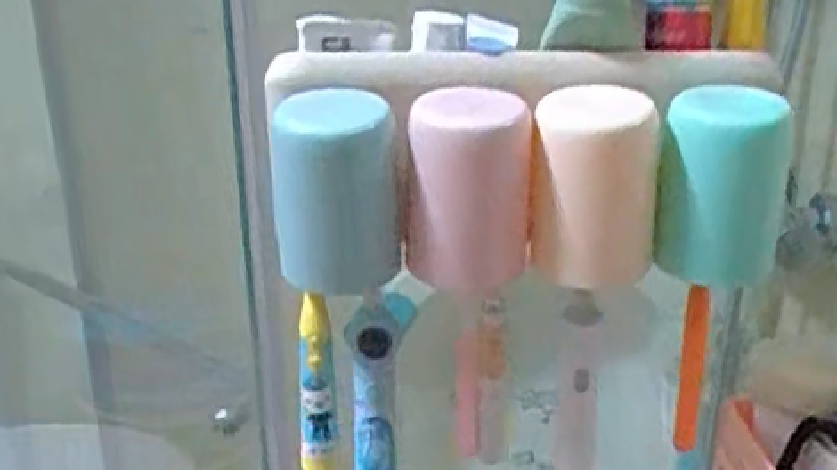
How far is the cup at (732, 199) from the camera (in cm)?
55.5
